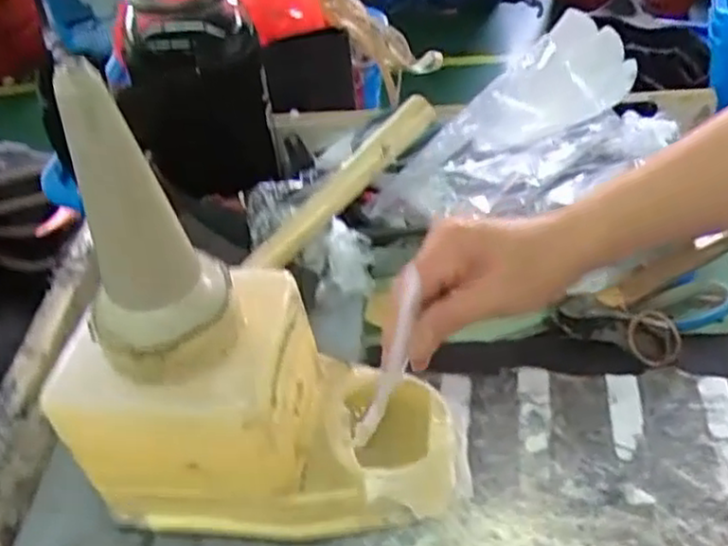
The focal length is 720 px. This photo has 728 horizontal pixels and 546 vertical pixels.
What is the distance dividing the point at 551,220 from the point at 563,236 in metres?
0.012

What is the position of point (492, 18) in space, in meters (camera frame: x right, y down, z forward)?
(0.454, -0.897, 2.526)

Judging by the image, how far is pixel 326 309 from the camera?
54.9 cm

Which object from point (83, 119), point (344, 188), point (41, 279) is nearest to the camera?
point (83, 119)

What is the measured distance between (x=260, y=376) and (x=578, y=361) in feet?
0.773

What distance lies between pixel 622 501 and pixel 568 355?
11.1 centimetres

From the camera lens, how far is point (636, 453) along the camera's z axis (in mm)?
437

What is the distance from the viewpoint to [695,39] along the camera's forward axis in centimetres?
153.6

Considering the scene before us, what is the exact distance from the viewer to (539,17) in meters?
2.577

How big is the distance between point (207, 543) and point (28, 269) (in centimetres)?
105.2

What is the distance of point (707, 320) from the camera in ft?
1.666

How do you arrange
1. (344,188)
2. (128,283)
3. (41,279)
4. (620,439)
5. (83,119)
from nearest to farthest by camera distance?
(83,119)
(128,283)
(620,439)
(344,188)
(41,279)

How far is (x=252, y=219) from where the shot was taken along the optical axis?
55.0cm

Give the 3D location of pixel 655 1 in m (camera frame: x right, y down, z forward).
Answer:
(0.925, -0.862, 2.259)

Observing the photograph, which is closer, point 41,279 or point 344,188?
point 344,188

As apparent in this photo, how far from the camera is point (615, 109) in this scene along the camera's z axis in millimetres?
592

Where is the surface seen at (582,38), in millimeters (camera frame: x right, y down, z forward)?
(201, -216, 656)

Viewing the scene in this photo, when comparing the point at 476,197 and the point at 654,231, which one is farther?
the point at 476,197

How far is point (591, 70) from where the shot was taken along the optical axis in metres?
0.631

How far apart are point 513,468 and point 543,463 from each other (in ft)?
0.063

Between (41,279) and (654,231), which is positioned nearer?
(654,231)

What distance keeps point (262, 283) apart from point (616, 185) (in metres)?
0.197

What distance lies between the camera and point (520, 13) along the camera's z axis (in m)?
2.582
